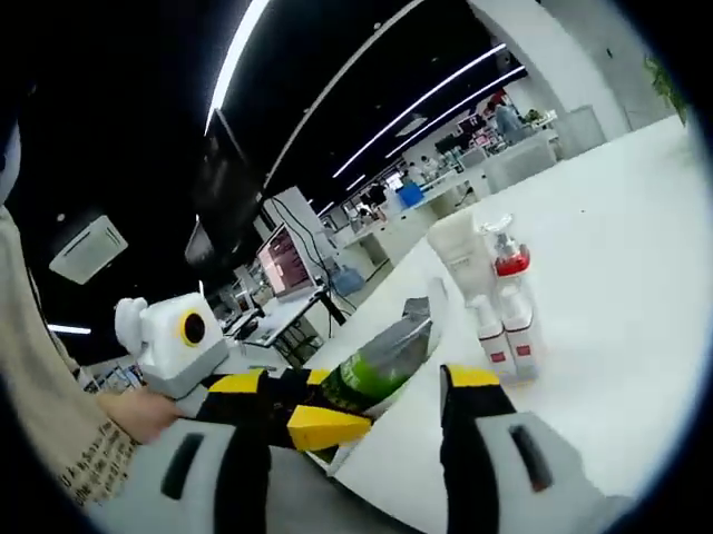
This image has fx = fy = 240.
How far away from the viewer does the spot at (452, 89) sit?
approx. 394.4 cm
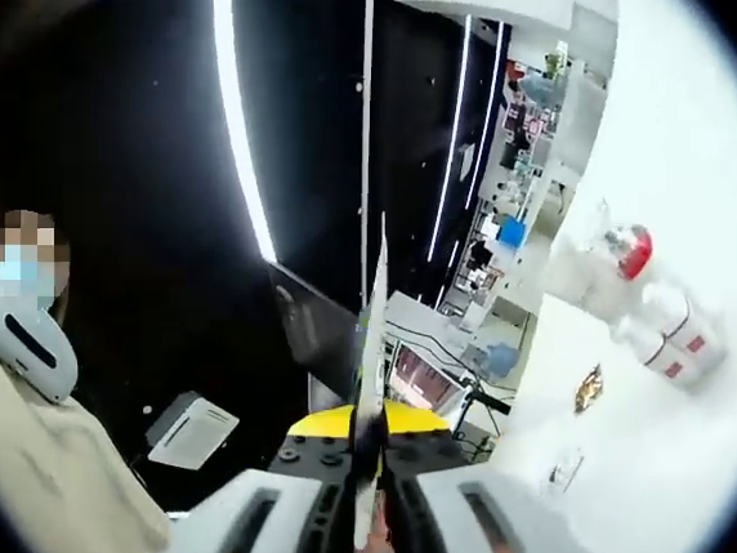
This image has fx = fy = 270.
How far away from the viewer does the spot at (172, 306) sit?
approx. 174.6 cm
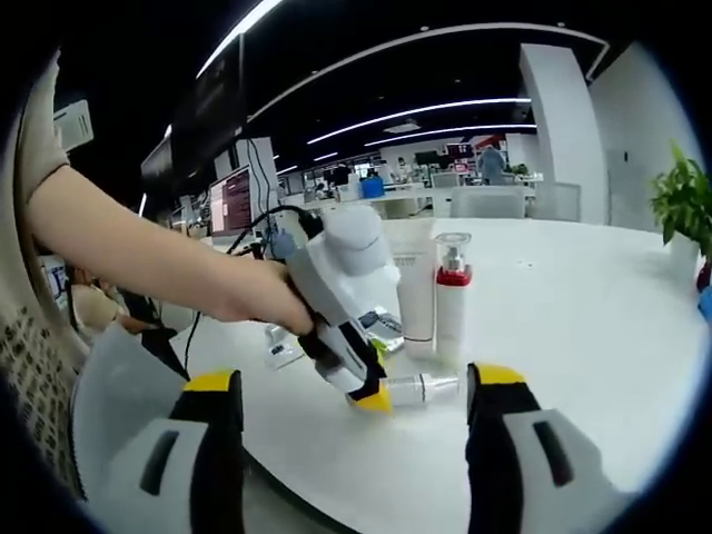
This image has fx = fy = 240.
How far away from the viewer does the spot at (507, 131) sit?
approx. 388.8 cm
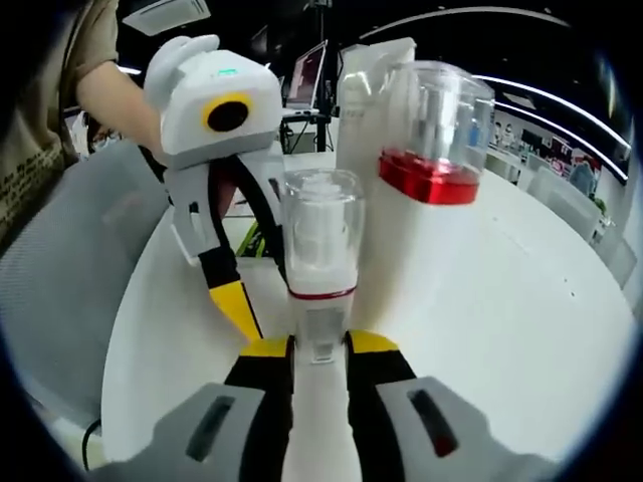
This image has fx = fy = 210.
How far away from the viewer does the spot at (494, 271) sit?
approx. 19.6 cm
